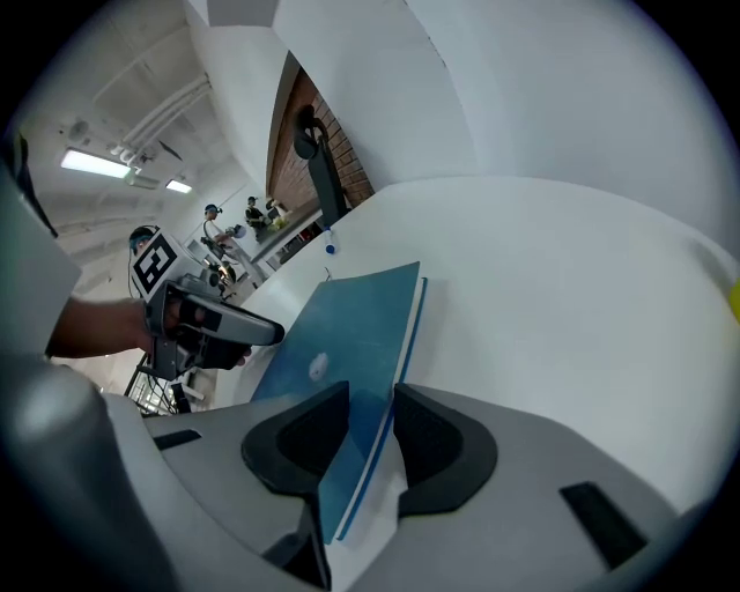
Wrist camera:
Is the point at (330, 160) out past 30 inches from the camera? No.
Distance from camera: which is greater, the point at (302, 288) or the point at (437, 361)? point at (302, 288)
is the point at (281, 343) more distant from the lens than the point at (348, 431) Yes.
If I'm looking through this camera, how far away is the point at (229, 405) in inches? 6.9
What's the range from the camera to the point at (421, 185) in inches? 13.9
What's the length of the vector from the point at (281, 343) to the point at (330, 160) in inches? 22.2
